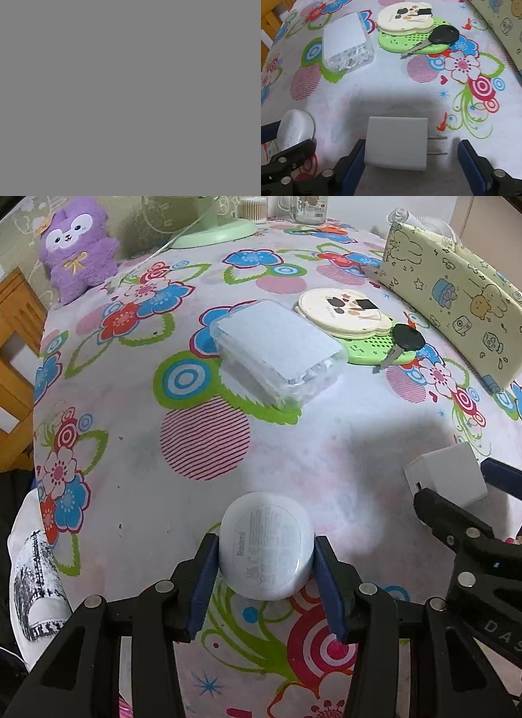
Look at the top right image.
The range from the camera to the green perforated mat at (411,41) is 6.7in.
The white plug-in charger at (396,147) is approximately 1.8in in width.
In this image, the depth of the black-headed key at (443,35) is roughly 6.4in.
